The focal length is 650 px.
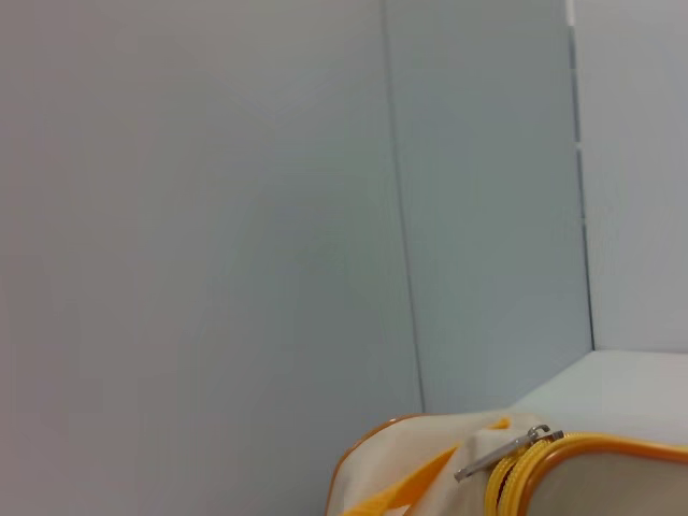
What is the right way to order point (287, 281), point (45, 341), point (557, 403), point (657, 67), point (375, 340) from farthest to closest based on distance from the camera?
point (657, 67) → point (557, 403) → point (375, 340) → point (287, 281) → point (45, 341)

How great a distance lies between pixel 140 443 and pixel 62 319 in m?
0.090

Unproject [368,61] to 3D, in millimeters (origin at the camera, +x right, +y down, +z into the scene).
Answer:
(27, -171, 565)

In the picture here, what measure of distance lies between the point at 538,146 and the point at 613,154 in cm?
13.5

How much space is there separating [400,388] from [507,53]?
0.409 meters

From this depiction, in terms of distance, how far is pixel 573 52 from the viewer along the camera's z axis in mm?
880

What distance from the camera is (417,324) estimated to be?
610 mm

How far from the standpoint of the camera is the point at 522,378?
0.758 meters

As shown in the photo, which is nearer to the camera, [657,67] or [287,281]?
[287,281]

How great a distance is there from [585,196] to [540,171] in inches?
5.00

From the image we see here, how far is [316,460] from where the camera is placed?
50.6 cm

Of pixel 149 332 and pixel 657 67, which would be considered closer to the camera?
pixel 149 332

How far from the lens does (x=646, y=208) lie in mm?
850

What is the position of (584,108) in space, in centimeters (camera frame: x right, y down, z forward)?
(33.1, -20.5, 88.5)

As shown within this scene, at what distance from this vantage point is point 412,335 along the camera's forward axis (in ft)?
1.976

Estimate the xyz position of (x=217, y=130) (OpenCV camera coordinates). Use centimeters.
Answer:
(-8.1, -8.8, 44.4)

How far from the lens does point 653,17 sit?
0.820 metres

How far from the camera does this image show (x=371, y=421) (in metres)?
0.555

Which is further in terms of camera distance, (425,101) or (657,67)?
(657,67)

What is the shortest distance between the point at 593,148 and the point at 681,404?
0.364 metres

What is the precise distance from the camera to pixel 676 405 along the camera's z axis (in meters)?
0.670

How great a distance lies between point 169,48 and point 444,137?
31.6 cm

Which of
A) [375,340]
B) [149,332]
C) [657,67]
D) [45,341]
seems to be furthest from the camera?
[657,67]
